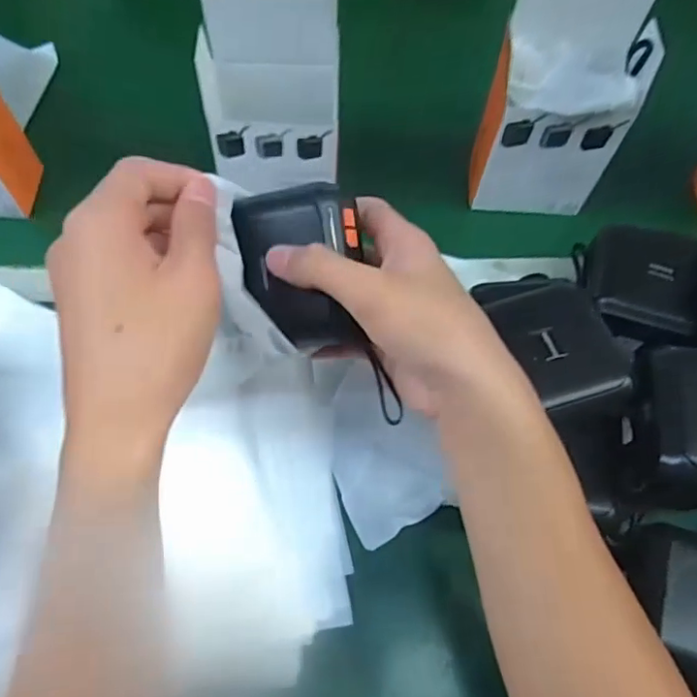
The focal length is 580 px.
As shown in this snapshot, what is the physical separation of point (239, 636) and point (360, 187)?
0.576 meters

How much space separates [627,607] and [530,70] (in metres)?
0.396

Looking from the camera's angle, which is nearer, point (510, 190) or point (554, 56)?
point (554, 56)

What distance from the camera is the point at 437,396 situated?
30.2 centimetres

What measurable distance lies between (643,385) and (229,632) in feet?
0.994

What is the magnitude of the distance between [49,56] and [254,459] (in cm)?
48.0

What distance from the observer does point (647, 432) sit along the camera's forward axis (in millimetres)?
347

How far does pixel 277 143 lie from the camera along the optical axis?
475 millimetres

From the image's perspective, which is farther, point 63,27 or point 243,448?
point 63,27

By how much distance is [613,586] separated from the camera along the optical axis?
28.6 centimetres

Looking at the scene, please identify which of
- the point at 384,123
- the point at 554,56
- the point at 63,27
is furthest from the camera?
the point at 384,123

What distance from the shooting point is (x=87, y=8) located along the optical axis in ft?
2.147

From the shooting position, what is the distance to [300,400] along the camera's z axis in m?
0.445

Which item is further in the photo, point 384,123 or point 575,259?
point 384,123

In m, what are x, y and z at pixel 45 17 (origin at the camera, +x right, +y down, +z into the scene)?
(-0.320, -0.344, 0.627)

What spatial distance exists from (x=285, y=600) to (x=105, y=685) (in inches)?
6.33

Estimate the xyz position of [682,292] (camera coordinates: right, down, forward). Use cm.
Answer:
(26.5, -4.2, 48.6)

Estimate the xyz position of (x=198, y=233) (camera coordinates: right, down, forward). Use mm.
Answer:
(-72, -54, 280)

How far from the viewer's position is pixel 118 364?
239 mm

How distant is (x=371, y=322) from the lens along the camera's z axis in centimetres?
29.9

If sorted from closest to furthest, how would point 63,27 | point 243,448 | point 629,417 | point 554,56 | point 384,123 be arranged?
point 629,417 → point 243,448 → point 554,56 → point 63,27 → point 384,123

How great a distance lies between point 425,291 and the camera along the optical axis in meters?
0.293

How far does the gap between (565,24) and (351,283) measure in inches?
12.33
